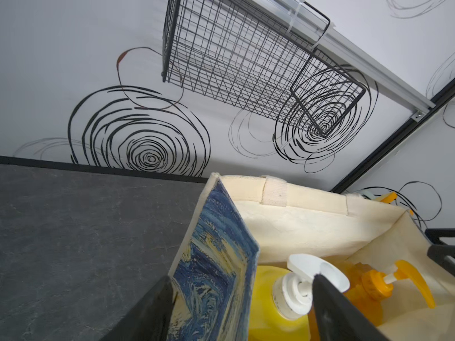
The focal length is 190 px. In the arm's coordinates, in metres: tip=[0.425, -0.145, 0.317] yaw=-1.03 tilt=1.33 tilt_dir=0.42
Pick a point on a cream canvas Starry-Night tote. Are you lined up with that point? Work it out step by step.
Cream canvas Starry-Night tote: at (310, 224)
Going straight down, the gripper lands: below the image
Offset right in the image ≈ 0.145 m
Offset up in the image ≈ 0.115 m
Image right, in the arm's axes = (cos(yaw), sin(yaw)) = (cos(-1.03), sin(-1.03)) = (0.515, -0.857)
Image up, in the arm's axes = (-sin(yaw), cos(yaw)) = (0.857, 0.515)
Move = offset right × image right + offset up × image up = 0.145 × (0.515, -0.857) + 0.115 × (0.857, 0.515) = (0.173, -0.065) m
Target = tip + move = (0.425, -0.145) + (0.173, -0.065) = (0.598, -0.210) m
Length of the move = √(0.173² + (-0.065)²) = 0.185 m
Lined up (within 0.02 m)? 0.185 ≥ 0.02, so no
